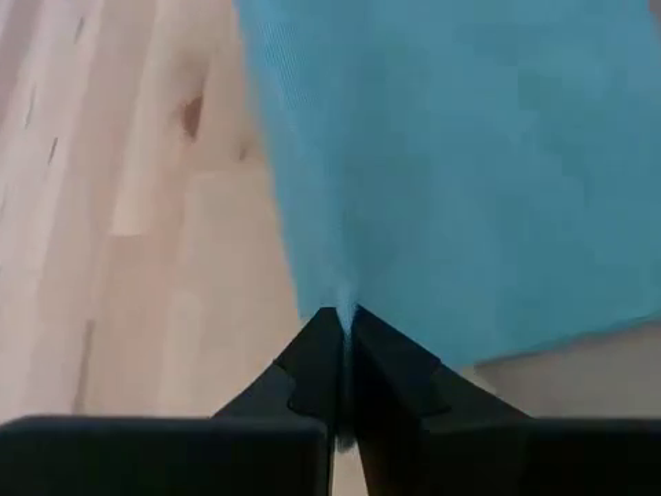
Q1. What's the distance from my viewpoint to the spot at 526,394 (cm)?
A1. Somewhere near 16.9 cm.

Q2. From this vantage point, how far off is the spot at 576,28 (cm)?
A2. 19.9 cm or so.

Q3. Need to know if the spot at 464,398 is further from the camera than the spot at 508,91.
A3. no

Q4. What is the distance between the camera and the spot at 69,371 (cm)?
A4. I'd estimate 21.8 cm.

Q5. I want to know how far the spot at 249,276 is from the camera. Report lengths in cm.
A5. Around 20.9 cm.

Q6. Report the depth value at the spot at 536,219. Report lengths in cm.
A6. I'd estimate 18.0 cm.

